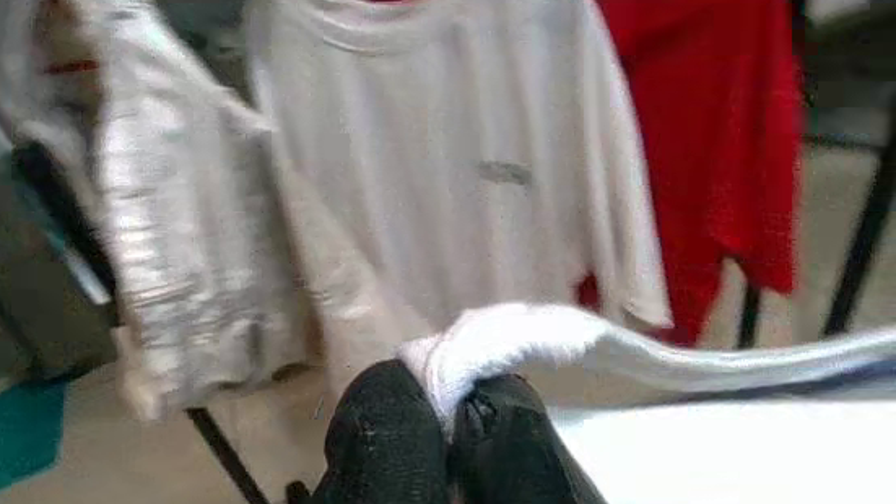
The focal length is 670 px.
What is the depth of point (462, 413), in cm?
8.0
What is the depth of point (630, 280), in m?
0.525
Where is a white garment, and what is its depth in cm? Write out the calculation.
Pixel: (197, 244)
Edges: (100, 186), (268, 157)
Size in pixels = √((268 − 100)² + (186 − 157)²) = 170 px
True size ≈ 12.0 cm
Depth = focal length × true size / size in pixels = 670 × 12.0 / 170 = 47.3 cm
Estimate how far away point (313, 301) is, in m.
0.550
